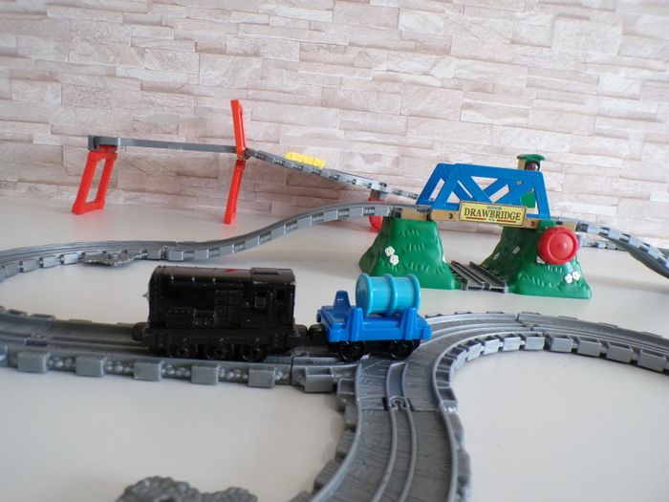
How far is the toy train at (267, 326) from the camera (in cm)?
20.9
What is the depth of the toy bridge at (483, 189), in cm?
39.7
